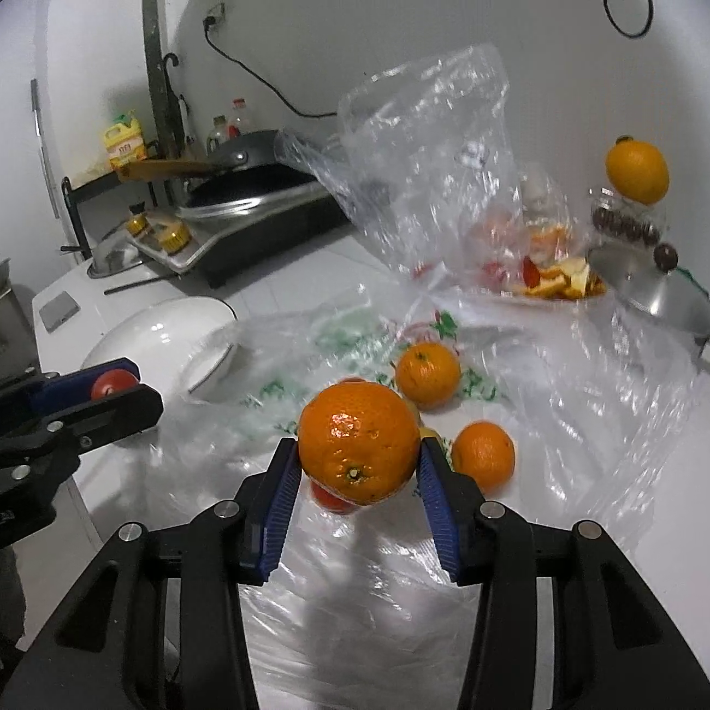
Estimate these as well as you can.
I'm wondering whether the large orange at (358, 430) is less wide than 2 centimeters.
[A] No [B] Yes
[A]
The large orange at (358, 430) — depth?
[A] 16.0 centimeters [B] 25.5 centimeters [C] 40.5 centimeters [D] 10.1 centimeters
[D]
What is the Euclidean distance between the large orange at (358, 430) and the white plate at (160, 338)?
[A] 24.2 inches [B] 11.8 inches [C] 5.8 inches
[B]
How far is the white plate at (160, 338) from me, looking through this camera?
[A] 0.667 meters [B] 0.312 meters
[B]
